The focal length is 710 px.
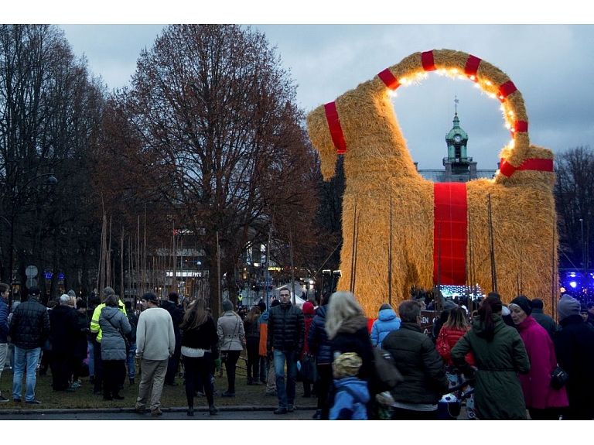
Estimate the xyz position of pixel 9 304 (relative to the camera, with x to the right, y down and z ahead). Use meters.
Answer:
(-8.66, 2.47, 21.27)

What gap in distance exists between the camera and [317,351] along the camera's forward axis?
30.1 ft

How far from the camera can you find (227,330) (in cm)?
1108

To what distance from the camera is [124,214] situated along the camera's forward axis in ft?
83.6

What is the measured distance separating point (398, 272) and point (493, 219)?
6.09 ft

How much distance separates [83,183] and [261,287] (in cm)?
1142

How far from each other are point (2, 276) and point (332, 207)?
16496mm

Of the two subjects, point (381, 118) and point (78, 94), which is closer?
point (381, 118)

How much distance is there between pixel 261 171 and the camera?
23688mm

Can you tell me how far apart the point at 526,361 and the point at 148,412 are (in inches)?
224

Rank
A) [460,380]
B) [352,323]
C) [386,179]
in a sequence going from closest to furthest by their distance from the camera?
[352,323] → [460,380] → [386,179]

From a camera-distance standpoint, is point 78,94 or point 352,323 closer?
point 352,323

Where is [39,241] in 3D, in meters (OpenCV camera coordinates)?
(-11.85, 0.89, 32.50)

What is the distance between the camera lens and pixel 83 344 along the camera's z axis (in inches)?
468

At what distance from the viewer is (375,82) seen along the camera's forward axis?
12.1m

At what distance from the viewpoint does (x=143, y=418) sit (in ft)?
29.3

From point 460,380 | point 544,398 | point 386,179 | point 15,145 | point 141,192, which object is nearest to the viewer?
point 544,398

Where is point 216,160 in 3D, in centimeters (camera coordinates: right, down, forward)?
(-268, -207, 2361)

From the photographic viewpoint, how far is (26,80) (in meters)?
33.3

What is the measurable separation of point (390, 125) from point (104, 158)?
52.8 feet

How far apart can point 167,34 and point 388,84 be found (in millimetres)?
14827

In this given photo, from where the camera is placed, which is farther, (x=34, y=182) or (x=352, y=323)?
(x=34, y=182)

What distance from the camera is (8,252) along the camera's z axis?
2911cm
